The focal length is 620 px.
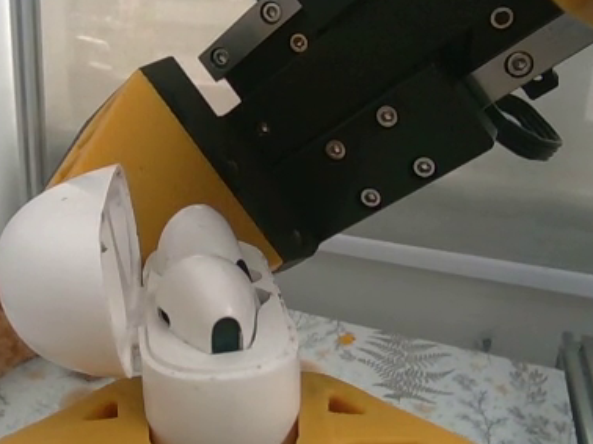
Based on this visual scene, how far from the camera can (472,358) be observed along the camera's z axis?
708 millimetres

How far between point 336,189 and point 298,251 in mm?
19

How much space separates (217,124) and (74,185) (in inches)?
2.77

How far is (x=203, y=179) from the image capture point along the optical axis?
0.459ft

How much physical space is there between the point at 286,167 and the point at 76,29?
2.620ft

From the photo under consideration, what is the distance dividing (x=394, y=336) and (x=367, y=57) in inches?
24.41

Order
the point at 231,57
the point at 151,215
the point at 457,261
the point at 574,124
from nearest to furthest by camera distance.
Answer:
the point at 151,215 → the point at 231,57 → the point at 574,124 → the point at 457,261

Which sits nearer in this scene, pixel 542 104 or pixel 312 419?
pixel 312 419

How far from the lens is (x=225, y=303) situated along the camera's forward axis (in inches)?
2.93

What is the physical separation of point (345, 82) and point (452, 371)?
58.2cm

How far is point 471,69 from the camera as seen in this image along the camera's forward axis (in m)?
0.146

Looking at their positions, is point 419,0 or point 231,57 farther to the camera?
point 231,57

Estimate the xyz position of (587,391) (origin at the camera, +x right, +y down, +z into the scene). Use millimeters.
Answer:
(287, 167, 668)

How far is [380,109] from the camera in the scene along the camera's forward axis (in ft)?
0.475

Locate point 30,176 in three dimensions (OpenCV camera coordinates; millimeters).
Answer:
(-397, -67, 879)

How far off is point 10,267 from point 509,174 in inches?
29.98

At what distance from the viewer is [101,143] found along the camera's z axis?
12.5cm

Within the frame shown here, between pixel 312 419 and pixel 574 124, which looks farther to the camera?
pixel 574 124

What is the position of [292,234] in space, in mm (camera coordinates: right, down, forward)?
(-1, 3, 159)

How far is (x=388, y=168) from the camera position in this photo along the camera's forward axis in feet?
0.500

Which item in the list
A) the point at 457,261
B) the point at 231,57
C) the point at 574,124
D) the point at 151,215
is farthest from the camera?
the point at 457,261

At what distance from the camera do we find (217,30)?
80.2cm

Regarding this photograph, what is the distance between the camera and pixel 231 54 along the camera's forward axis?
0.533 ft
